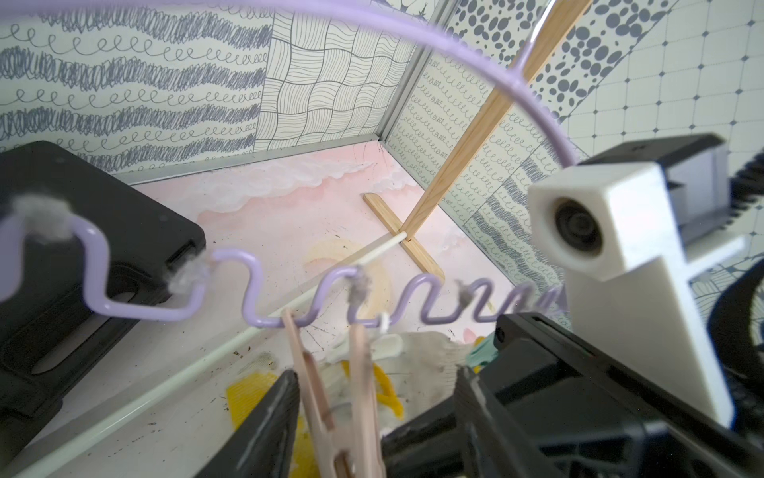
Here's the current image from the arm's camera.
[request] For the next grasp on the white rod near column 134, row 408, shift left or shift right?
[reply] left
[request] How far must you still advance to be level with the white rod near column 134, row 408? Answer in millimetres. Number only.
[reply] 75
